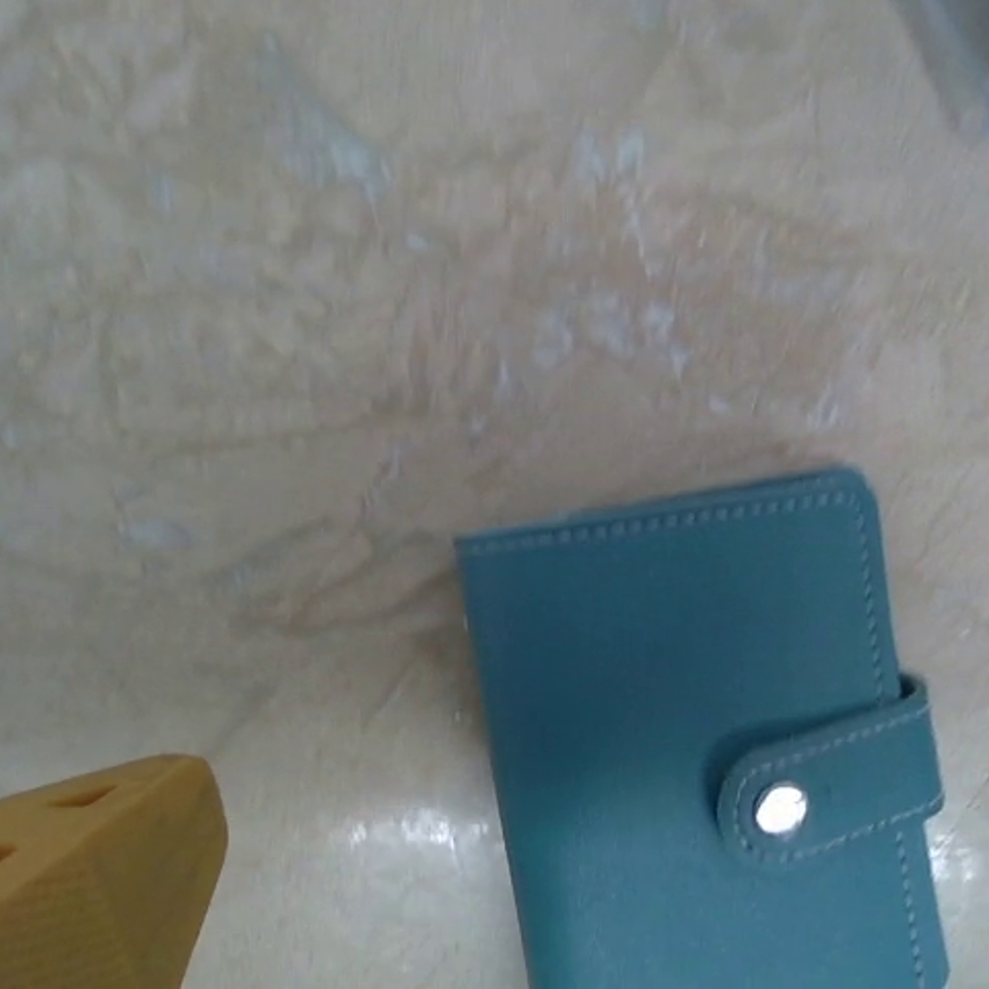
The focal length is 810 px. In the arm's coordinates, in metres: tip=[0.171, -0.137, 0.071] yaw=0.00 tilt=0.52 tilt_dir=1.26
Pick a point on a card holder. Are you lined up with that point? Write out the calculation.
Card holder: pixel (674, 701)
Where the gripper would land: (569, 705)
Gap right in the picture ≈ 0.018 m
Gap up in the picture ≈ 0.000 m
Picture right, in the arm's axes = (cos(yaw), sin(yaw)) = (cos(0.00), sin(0.00)) = (1.000, 0.000)
Picture up, in the arm's axes = (-sin(yaw), cos(yaw)) = (0.000, 1.000)
Move = gap right × picture right + gap up × picture up = 0.018 × (1.000, 0.000) + 0.000 × (0.000, 1.000) = (0.018, 0.000) m
Target = tip + move = (0.171, -0.137) + (0.018, 0.000) = (0.189, -0.137) m
Length of the move = √(0.018² + 0.000²) = 0.018 m
Lined up (within 0.02 m)? 0.018 < 0.02, so yes
